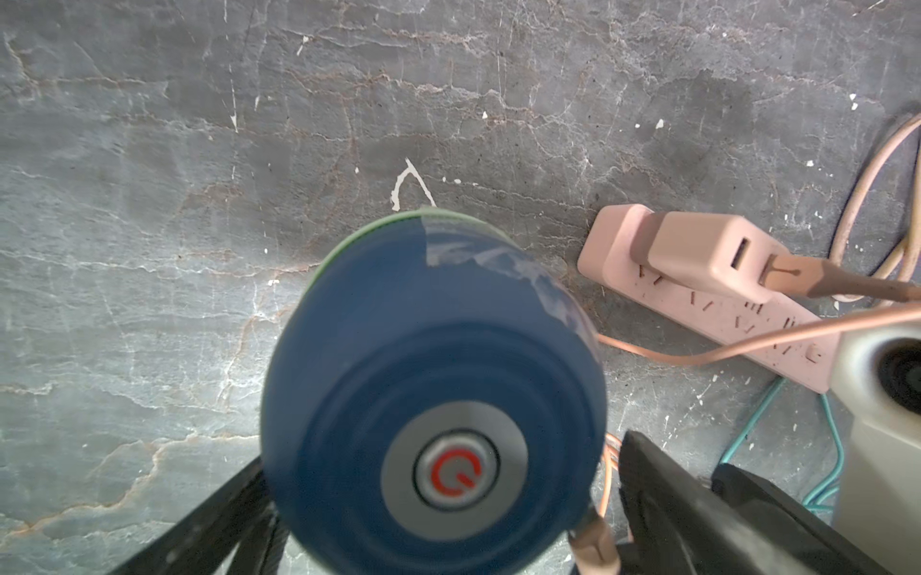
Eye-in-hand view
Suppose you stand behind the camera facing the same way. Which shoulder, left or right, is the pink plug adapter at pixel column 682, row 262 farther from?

Left

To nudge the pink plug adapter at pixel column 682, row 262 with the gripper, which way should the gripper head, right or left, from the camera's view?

Right

